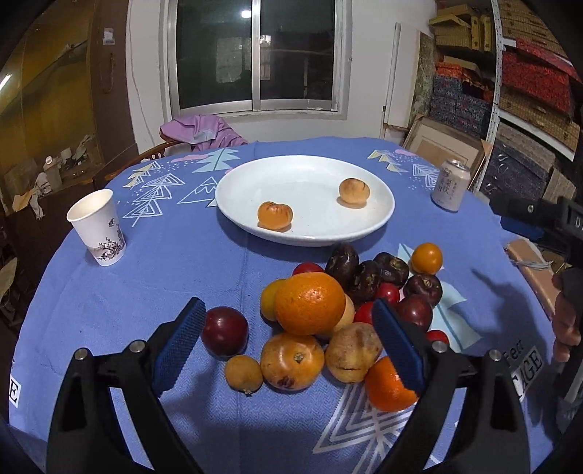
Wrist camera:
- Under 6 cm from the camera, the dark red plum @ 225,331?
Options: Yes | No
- No
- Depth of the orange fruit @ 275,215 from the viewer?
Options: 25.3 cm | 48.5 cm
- 25.3 cm
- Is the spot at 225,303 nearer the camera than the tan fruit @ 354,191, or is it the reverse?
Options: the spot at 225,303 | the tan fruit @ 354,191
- the spot at 225,303
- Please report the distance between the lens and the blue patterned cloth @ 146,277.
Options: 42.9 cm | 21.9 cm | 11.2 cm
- 21.9 cm
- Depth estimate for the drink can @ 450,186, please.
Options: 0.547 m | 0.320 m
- 0.320 m
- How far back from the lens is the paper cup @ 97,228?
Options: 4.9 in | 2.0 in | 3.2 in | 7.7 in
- 7.7 in
